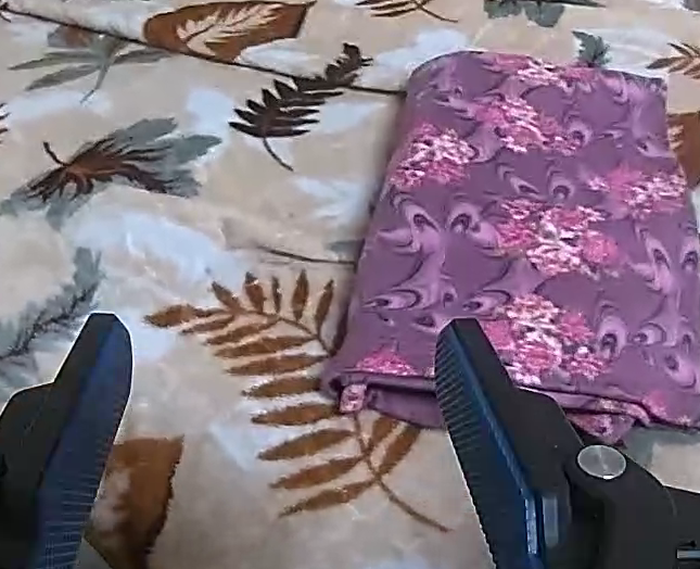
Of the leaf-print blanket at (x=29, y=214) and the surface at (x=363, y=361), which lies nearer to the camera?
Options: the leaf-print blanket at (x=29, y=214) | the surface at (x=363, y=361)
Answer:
the surface at (x=363, y=361)
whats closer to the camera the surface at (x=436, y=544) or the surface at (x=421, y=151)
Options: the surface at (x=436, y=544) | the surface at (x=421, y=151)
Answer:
the surface at (x=436, y=544)
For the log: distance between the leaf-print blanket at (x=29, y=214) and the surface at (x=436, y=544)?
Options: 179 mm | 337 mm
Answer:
337 mm
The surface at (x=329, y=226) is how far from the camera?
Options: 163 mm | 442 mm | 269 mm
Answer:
442 mm
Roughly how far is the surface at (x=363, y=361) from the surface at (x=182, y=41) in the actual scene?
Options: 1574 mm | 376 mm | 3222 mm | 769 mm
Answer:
376 mm
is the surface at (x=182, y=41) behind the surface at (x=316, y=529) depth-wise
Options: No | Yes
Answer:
Yes
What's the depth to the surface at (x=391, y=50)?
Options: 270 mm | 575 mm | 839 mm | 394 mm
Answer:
575 mm
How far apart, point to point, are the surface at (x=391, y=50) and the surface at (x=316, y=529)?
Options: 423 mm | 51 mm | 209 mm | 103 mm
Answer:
423 mm
